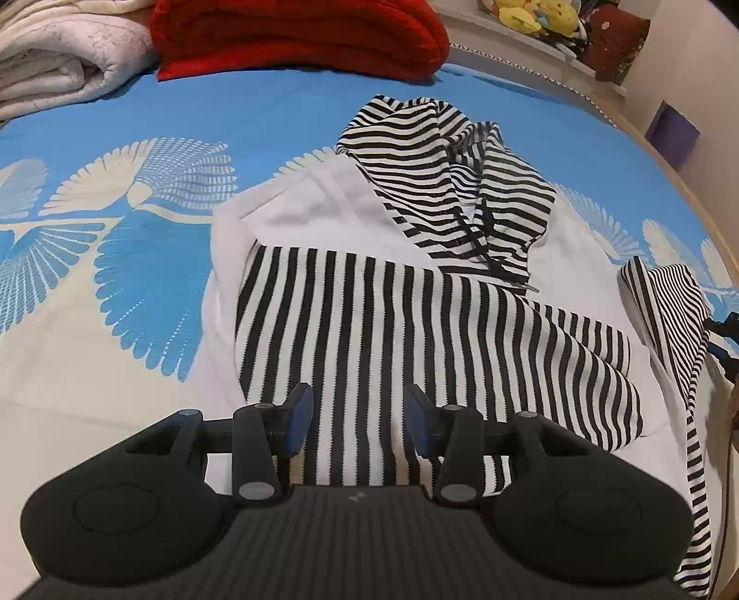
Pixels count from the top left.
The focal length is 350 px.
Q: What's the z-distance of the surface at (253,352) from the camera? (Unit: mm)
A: 230 mm
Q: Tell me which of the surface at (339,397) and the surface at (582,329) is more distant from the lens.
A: the surface at (582,329)
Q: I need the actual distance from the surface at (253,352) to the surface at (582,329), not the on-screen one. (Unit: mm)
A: 291 mm
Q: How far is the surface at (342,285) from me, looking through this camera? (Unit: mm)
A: 274 mm
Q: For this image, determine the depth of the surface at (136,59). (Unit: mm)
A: 419 mm
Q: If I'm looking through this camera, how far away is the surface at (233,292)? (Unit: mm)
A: 245 mm
